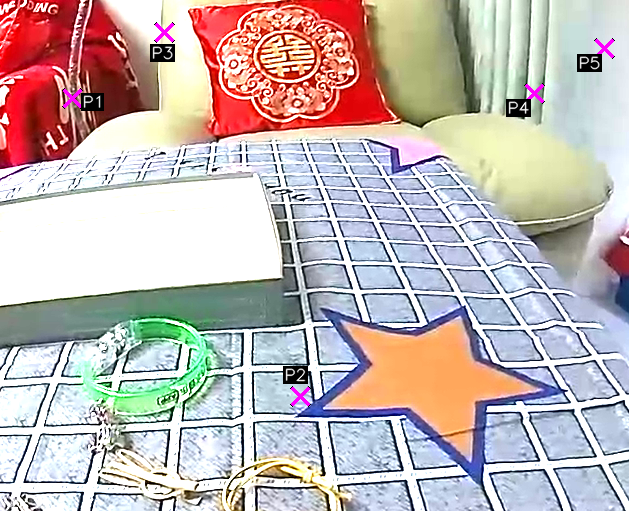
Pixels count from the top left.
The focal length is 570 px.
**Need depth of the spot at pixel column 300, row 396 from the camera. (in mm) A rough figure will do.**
310mm

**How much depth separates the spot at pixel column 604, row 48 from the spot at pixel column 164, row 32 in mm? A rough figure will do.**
233mm

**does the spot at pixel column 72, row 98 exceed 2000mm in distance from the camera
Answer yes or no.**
no

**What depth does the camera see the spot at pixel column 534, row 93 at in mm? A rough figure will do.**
1270mm

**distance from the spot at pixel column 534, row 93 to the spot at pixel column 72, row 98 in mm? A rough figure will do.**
1043mm

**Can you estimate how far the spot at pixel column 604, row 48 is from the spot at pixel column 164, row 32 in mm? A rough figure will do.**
1083mm

